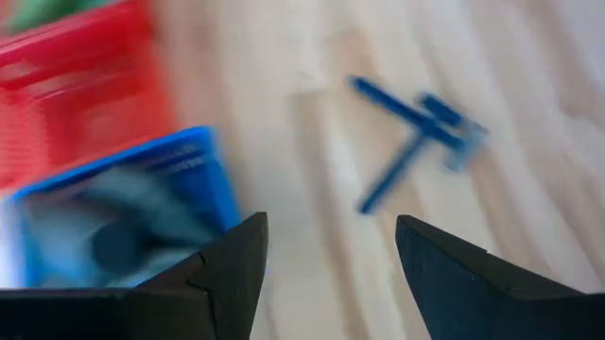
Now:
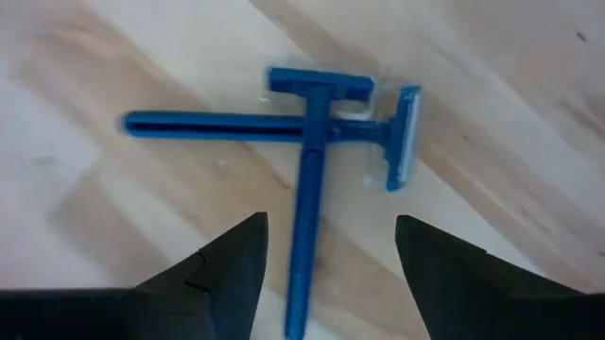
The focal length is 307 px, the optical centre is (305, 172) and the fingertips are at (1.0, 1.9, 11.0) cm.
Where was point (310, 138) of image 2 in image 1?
[426, 129]
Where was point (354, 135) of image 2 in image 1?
[443, 138]
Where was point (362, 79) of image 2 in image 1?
[456, 116]
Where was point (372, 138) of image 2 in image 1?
[451, 144]
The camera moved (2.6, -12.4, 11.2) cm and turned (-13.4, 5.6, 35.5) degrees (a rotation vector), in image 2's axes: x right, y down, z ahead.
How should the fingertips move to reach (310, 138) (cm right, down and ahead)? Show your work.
Same point in image 1: (426, 129)
Lens distortion: small
With the camera's turn undone = (426, 129) rotated by (13.4, -5.6, -35.5) degrees = (331, 0)
Disparity in y = 0 - 138 = -138 px
Pixels from centre = 0 - 172 = -172 px
Depth = (focal length × move down - pixels from centre × move ahead) / disparity = (307 × (-12.4) - (-172) × 11.2) / (-138) = (-3806.8 - (-1926.4)) / (-138) = -1880.4 / (-138) = 13.6 cm
Right of the camera = (x - centre x) × depth / focal length = (310 - 305) × 13.6 / 307 = 0.2 cm
Down from the camera = (y - centre y) × depth / focal length = (138 - 172) × 13.6 / 307 = -1.5 cm
Offset = (right, down, depth) - fingertips = (0.2, -1.5, 13.6) - (1.0, 1.9, 11.0) = (-0.8, -3.4, 2.6) cm
If I closed now, would that point be between the fingertips? no
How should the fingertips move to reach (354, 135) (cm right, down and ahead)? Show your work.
Same point in image 1: (443, 138)
Lens distortion: small
With the camera's turn undone = (443, 138) rotated by (13.4, -5.6, -35.5) degrees = (351, -2)
Disparity in y = -2 - 135 = -137 px
Pixels from centre = -2 - 172 = -174 px
Depth = (focal length × move down - pixels from centre × move ahead) / disparity = (307 × (-12.4) - (-174) × 11.2) / (-137) = (-3806.8 - (-1948.8)) / (-137) = -1858 / (-137) = 13.6 cm
Right of the camera = (x - centre x) × depth / focal length = (354 - 305) × 13.6 / 307 = 2.2 cm
Down from the camera = (y - centre y) × depth / focal length = (135 - 172) × 13.6 / 307 = -1.6 cm
Offset = (right, down, depth) - fingertips = (2.2, -1.6, 13.6) - (1.0, 1.9, 11.0) = (1.2, -3.5, 2.6) cm
If I closed now, would that point be between the fingertips? no
